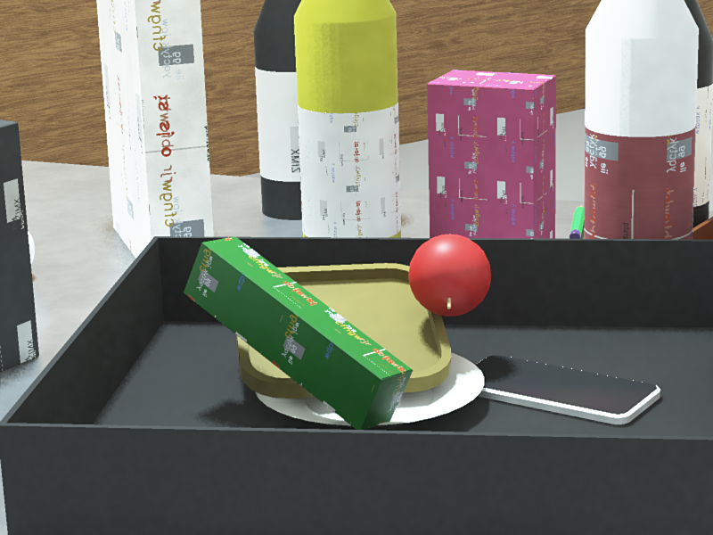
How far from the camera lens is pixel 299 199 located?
1.693 metres

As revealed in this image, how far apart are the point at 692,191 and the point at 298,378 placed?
402mm

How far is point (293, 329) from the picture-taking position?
1143 millimetres

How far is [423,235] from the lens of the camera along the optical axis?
1633 millimetres

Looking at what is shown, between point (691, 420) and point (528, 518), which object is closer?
point (528, 518)

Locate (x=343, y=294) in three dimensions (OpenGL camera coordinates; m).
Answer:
(-0.010, -0.021, -1.297)

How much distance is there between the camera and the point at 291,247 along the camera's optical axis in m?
1.371

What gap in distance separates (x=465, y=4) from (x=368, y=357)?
370.1 cm

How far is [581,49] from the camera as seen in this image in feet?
16.477

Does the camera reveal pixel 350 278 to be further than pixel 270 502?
Yes

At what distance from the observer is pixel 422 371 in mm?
1203

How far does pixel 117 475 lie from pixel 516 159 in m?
0.605

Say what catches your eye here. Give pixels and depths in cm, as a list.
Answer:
- box (492,154): 150.4 cm
- phone (564,390): 120.8 cm

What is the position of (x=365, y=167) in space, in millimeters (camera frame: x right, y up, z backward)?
(8, 86, -1458)

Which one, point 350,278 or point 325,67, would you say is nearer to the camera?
point 350,278

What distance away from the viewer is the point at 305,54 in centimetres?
144.4

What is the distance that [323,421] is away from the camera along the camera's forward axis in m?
1.145

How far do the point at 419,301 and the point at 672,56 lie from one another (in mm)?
280
